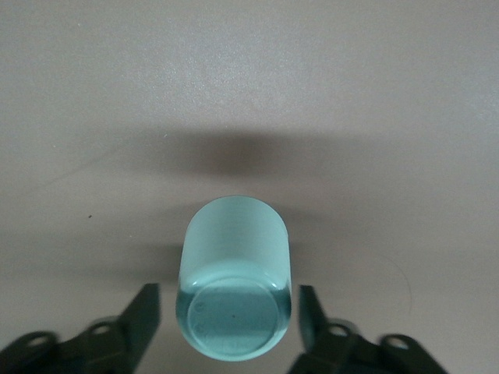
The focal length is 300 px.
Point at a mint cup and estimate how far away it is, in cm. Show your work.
Position in the image: (235, 280)
Edge pixels: (178, 278), (291, 278)
Apparent size = 291 − 178 = 113 px
Real size ≈ 5.5 cm
Depth = focal length × real size ÷ apparent size = 300 × 5.5 ÷ 113 = 14.6 cm
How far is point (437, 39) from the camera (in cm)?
19.2
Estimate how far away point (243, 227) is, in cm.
17.6
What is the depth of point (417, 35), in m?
0.191
